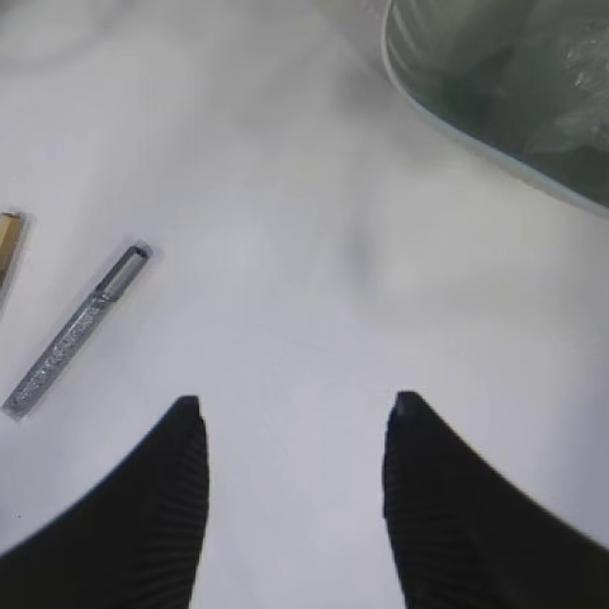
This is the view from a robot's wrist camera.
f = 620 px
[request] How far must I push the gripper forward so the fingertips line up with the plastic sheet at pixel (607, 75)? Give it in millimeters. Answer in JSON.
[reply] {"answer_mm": 173}
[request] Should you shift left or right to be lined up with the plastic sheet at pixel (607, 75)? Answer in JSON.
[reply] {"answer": "right"}
